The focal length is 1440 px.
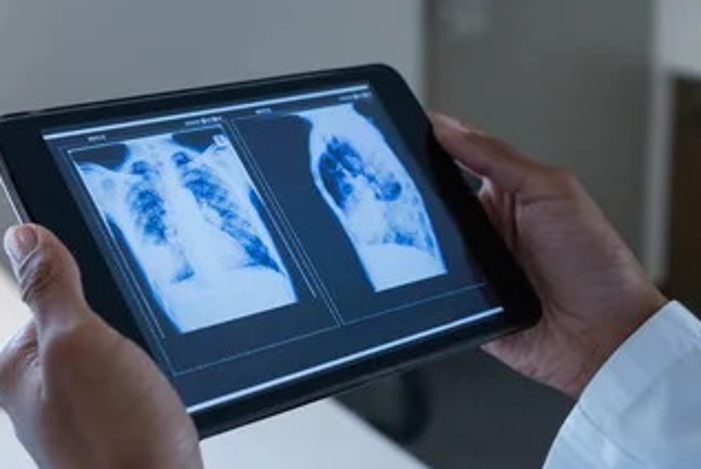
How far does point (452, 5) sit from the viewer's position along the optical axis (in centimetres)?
379

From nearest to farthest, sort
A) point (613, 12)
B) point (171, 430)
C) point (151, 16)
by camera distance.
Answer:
point (171, 430), point (151, 16), point (613, 12)

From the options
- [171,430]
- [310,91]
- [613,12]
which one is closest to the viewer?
[171,430]

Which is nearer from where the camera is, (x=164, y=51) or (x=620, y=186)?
(x=164, y=51)

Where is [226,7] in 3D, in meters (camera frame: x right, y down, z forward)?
(-0.29, -0.54, 3.43)

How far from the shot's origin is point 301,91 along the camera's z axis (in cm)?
101

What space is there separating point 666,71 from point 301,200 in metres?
3.29

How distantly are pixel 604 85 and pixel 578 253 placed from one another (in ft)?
10.0

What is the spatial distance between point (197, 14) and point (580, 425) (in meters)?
2.52

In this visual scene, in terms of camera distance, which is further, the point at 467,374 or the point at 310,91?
the point at 467,374

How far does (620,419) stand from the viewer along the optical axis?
1009mm

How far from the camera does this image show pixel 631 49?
4074mm

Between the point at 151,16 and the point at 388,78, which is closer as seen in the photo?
the point at 388,78

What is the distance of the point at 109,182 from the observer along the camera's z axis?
883mm

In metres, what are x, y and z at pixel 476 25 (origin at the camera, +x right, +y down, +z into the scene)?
(0.34, -0.56, 3.84)

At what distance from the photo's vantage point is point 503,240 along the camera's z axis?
1055mm

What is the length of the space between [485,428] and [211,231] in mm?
2542

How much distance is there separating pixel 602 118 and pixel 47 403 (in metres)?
3.45

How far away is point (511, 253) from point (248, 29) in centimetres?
247

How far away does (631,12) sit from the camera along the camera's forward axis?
4.04 metres

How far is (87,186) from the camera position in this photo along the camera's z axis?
0.87 metres

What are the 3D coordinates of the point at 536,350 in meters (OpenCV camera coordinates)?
(0.14, 0.09, 1.11)

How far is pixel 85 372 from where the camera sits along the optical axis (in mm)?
764
